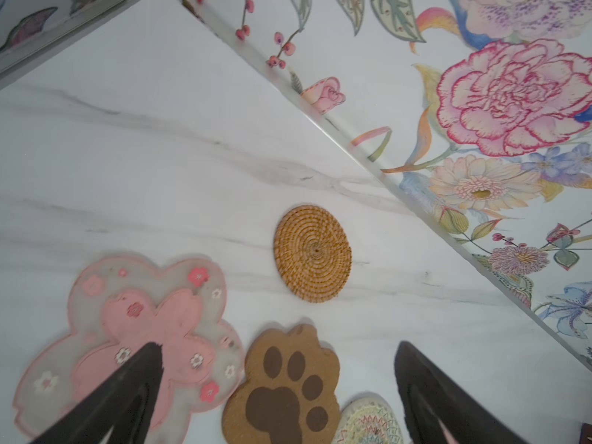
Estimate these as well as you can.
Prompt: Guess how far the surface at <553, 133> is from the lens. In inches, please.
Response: 12.4 in

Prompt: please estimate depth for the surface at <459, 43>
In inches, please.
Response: 11.0 in

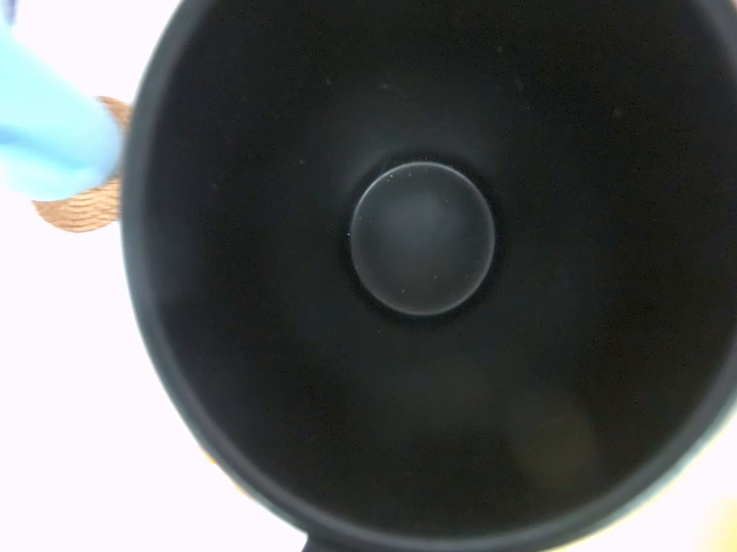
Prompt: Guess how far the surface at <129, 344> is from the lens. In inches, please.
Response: 10.4 in

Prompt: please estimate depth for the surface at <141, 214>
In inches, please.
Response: 2.2 in

